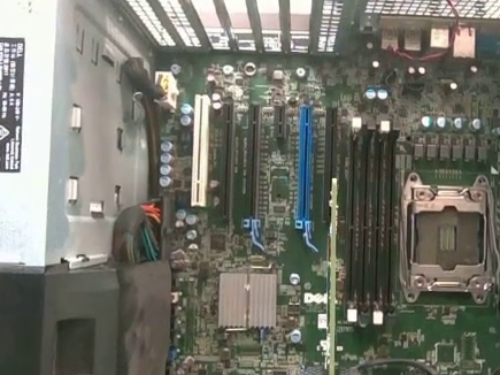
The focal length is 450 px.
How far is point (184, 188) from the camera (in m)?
0.36
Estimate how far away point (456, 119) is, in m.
0.37
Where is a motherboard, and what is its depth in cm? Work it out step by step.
Location: (435, 151)
Edge pixels: (357, 51), (361, 362)
Size in the image = √((361 − 357)² + (362 − 51)²) = 311 px
Real size ≈ 25.0 cm
Depth = focal length × real size ÷ size in the image = 450 × 25.0 ÷ 311 = 36.2 cm
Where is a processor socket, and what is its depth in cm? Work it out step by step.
Location: (450, 253)
Edge pixels: (449, 186), (449, 291)
Size in the image = 291 − 186 = 105 px
Real size ≈ 8.3 cm
Depth = focal length × real size ÷ size in the image = 450 × 8.3 ÷ 105 = 35.6 cm
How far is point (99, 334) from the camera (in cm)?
23.3
